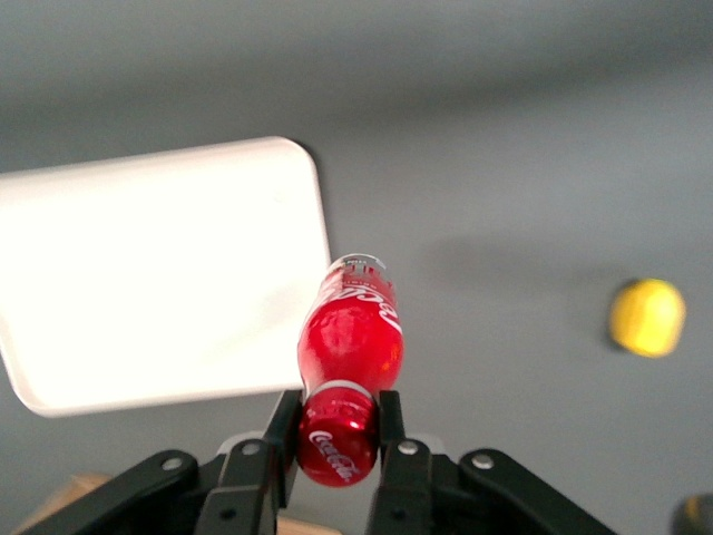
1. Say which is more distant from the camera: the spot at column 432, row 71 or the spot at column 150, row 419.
The spot at column 150, row 419
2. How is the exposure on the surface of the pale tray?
Very bright and overexposed
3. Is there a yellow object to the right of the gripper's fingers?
Yes, a yellow object sits on the grey surface to the right.
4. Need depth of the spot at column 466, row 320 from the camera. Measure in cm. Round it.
47 centimetres
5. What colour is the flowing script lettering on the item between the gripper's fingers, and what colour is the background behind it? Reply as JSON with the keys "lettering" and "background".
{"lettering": "white", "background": "red"}
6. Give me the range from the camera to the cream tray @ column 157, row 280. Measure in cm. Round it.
46 centimetres
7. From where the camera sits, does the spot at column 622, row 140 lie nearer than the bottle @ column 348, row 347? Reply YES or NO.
NO
